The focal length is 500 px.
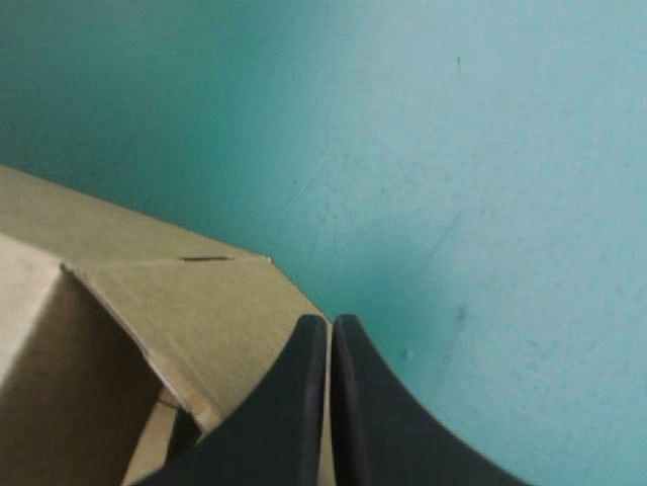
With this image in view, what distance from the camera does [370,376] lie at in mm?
89

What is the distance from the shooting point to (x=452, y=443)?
7.0 cm

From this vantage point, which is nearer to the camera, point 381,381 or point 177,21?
point 381,381

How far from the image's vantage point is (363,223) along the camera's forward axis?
0.286 meters

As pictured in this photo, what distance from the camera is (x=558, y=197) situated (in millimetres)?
274

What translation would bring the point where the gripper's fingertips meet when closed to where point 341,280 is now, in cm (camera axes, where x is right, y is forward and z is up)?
(0.9, 16.3, -0.3)

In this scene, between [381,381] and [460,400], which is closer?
[381,381]

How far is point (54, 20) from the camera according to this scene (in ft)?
1.055

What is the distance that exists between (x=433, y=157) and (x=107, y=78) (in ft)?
0.674

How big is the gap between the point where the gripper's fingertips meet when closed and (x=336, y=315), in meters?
0.163

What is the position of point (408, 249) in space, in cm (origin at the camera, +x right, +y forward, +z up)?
(4.9, 28.1, -1.7)

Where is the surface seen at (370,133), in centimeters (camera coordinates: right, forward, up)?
(2.8, 29.0, 5.0)

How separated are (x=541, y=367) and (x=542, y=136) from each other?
125 millimetres

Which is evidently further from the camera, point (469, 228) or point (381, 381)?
point (469, 228)

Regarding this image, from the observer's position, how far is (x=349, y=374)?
0.090 m

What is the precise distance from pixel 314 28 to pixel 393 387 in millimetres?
257

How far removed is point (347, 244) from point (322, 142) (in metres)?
0.062

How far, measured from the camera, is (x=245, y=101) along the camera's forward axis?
301 millimetres

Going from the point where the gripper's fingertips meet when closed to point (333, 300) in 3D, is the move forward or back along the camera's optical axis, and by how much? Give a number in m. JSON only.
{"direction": "forward", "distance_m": 0.162}

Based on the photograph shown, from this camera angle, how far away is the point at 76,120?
0.314 metres

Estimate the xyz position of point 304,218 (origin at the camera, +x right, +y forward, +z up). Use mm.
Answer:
(-10, 291, 1)

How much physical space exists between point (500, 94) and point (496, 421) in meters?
0.179

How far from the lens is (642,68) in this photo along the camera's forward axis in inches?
10.79

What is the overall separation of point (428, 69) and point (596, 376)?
189mm

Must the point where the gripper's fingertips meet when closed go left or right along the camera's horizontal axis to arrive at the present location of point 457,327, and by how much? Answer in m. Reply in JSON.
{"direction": "right", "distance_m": 0.073}
